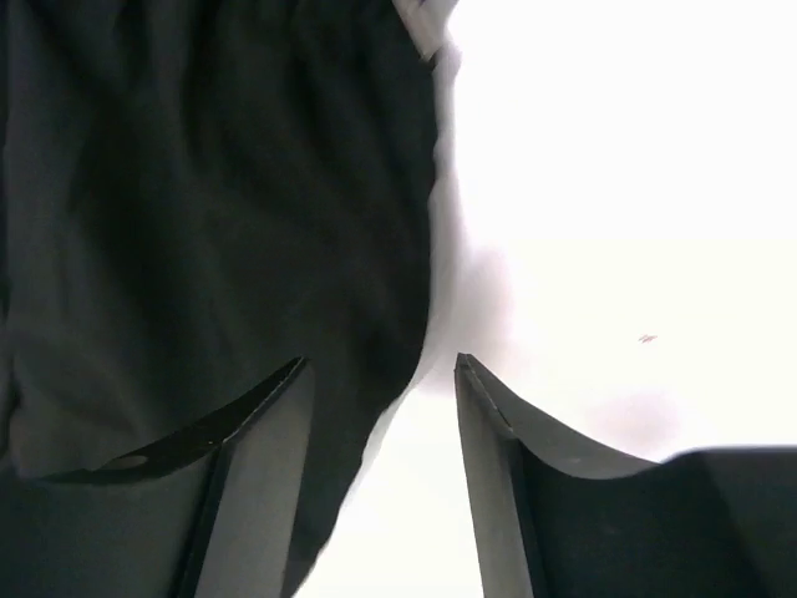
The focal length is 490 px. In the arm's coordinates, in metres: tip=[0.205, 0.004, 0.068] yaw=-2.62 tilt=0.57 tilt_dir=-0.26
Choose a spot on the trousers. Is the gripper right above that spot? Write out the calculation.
Trousers: pixel (212, 187)
Going straight down, the gripper lands at: (440, 297)
Gap right in the image: about -0.087 m
Gap up in the image: about 0.039 m
Image right, in the arm's axes = (cos(yaw), sin(yaw)) = (cos(-2.62), sin(-2.62)) = (-0.867, -0.498)
Image up, in the arm's axes = (-sin(yaw), cos(yaw)) = (0.498, -0.867)
Move = gap right * image right + gap up * image up = -0.087 * (-0.867, -0.498) + 0.039 * (0.498, -0.867) = (0.095, 0.010) m
Goal = tip + move = (0.205, 0.004) + (0.095, 0.010) = (0.300, 0.014) m
Length of the move = sqrt(0.095^2 + 0.010^2) = 0.096 m
Lined up (within 0.02 m)? 0.096 >= 0.02, so no
